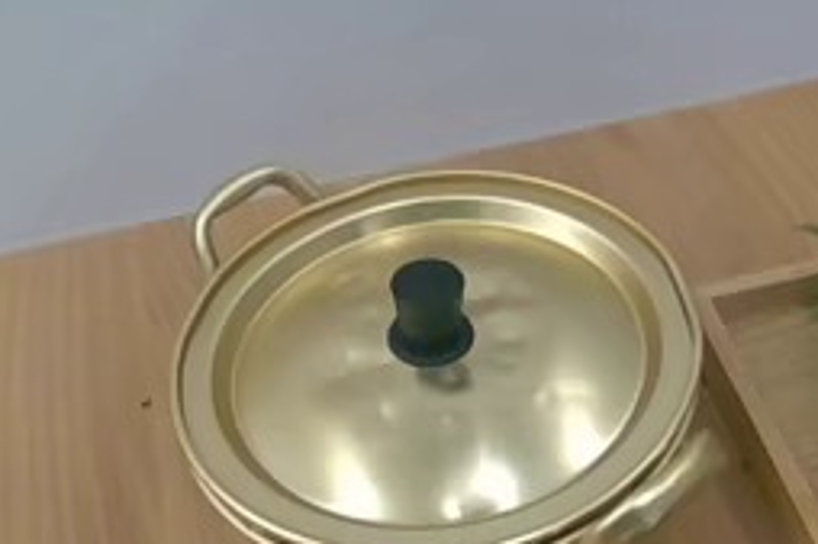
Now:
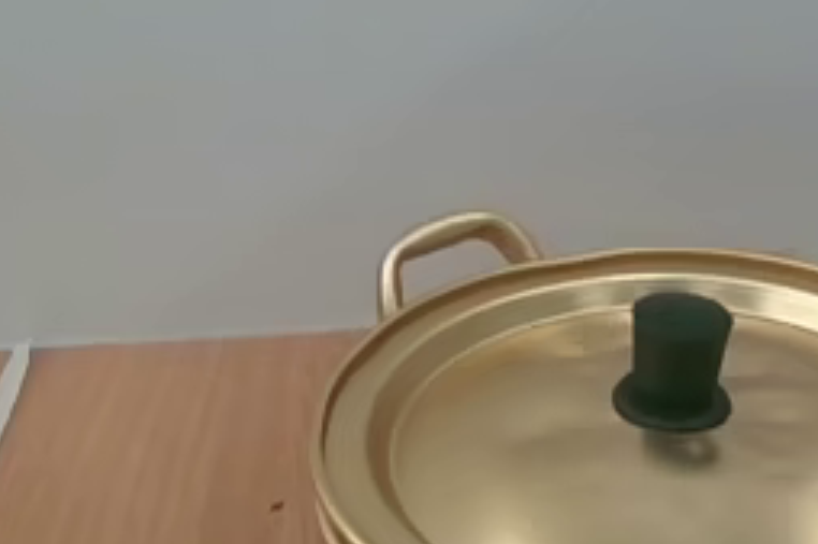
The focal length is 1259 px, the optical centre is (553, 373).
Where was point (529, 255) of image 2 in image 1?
[313, 196]
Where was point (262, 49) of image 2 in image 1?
[44, 7]
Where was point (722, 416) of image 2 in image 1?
[469, 344]
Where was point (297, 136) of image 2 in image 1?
[92, 72]
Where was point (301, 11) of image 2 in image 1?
out of view
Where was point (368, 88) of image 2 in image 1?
[146, 24]
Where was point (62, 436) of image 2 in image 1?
out of view
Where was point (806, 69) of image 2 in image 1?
out of view
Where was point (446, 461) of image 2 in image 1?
[275, 406]
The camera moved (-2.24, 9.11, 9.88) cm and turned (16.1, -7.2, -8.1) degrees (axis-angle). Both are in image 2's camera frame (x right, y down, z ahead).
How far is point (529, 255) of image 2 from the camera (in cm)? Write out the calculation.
In image 1: (313, 196)
Lens distortion: small
Corrected for the turn = (313, 196) rotated by (-16.1, 7.2, 8.1) degrees = (477, 531)
Parallax in y = 531 - 255 = 276 px
Pixels from centre = 531 - 373 = 158 px
Depth = (focal length · move down - pixels from centre · move ahead) / parallax = (1259 · 9.11 - 158 · 9.88) / 276 = (11469.49 - 1561.04) / 276 = 9908.45 / 276 = 35.9 cm
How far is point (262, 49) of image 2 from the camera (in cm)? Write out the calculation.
In image 1: (44, 7)
Lens distortion: small
Corrected for the turn = (44, 7) rotated by (-16.1, 7.2, 8.1) degrees = (266, 326)
Parallax in y = 326 - 49 = 277 px
Pixels from centre = 326 - 373 = -47 px
Depth = (focal length · move down - pixels from centre · move ahead) / parallax = (1259 · 9.11 - (-47) · 9.88) / 277 = (11469.49 - (-464.36)) / 277 = 11933.85 / 277 = 43.1 cm
